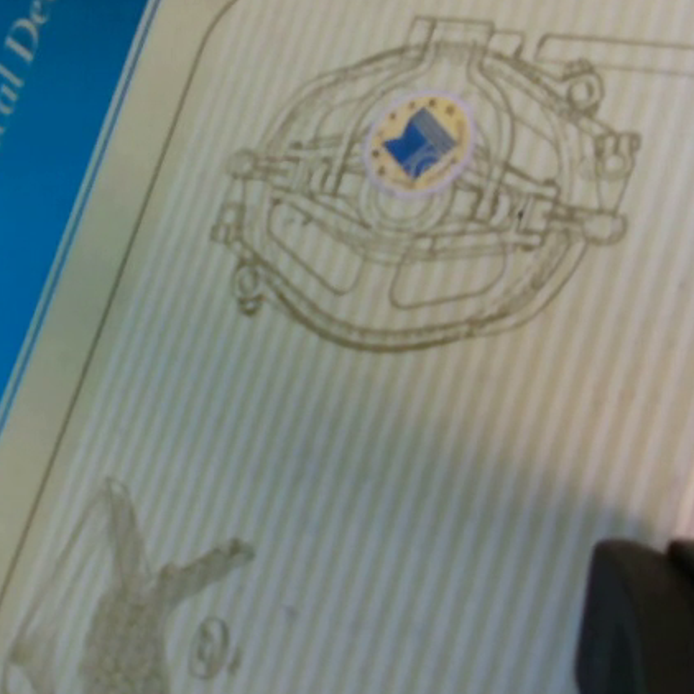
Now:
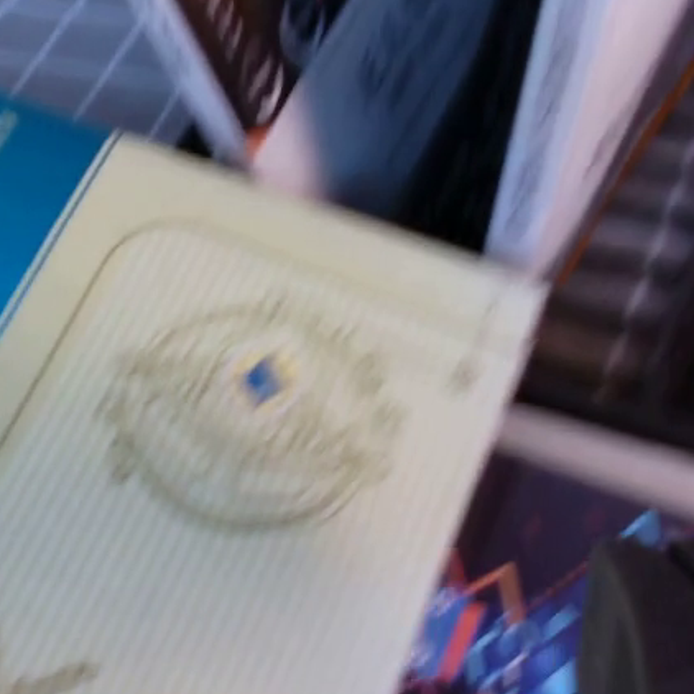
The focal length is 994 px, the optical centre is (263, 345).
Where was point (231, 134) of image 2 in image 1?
out of view
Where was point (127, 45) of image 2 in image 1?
out of view
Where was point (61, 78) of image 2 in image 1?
out of view
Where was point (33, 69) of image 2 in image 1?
out of view
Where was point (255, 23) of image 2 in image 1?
out of view
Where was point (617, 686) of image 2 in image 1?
on the gripper
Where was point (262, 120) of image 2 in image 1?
out of view
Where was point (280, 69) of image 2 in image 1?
out of view
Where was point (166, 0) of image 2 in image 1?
out of view
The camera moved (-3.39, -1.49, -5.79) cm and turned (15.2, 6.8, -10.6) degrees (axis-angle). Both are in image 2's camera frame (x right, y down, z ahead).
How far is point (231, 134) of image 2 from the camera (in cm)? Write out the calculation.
In image 1: out of view, so can't triangulate
Estimated depth ≈ 28.8 cm
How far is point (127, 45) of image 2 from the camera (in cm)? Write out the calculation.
In image 1: out of view, so can't triangulate
Estimated depth ≈ 52.1 cm
